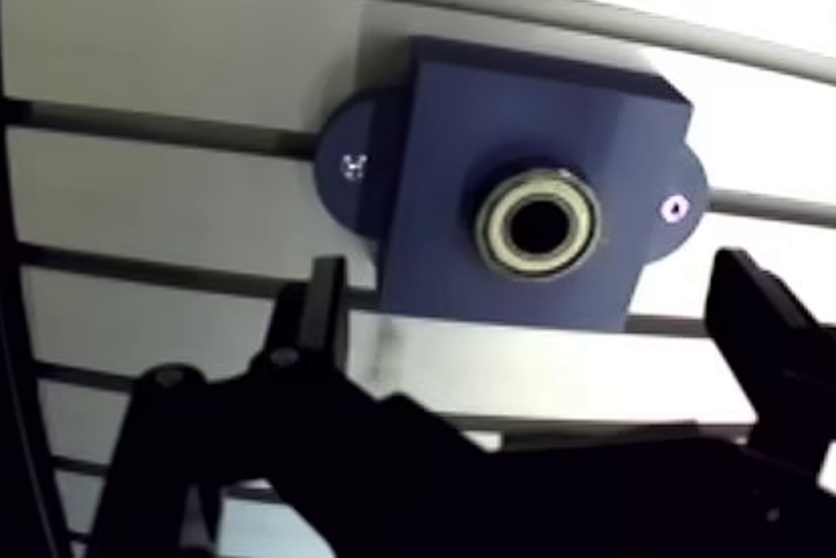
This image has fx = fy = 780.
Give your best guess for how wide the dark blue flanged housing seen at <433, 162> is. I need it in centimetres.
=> Best guess: 7.7 centimetres.
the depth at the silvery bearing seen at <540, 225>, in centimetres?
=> Estimated at 20.4 centimetres.
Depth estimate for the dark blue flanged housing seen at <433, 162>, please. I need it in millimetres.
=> About 198 millimetres.
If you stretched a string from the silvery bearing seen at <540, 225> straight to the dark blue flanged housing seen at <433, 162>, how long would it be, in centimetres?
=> About 3.4 centimetres.
